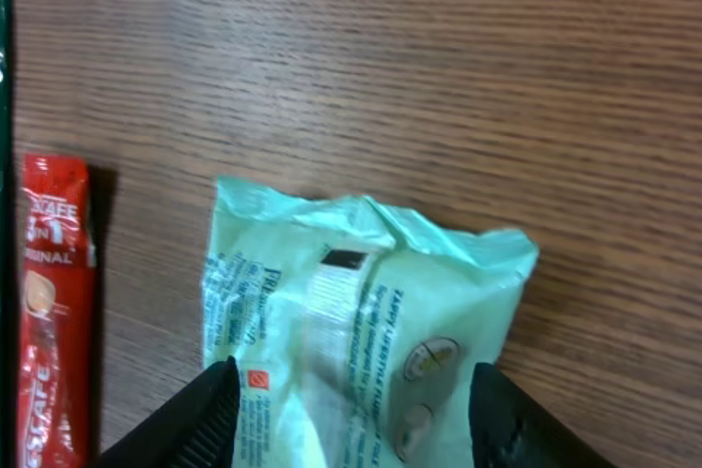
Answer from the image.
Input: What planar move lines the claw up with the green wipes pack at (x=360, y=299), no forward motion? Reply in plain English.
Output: To point right at the green wipes pack at (x=360, y=299), I need to shift 0.2 cm right and 1.5 cm up.
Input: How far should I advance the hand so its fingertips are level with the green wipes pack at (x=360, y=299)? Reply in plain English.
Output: The axial distance from the jaws to the green wipes pack at (x=360, y=299) is 0.9 cm.
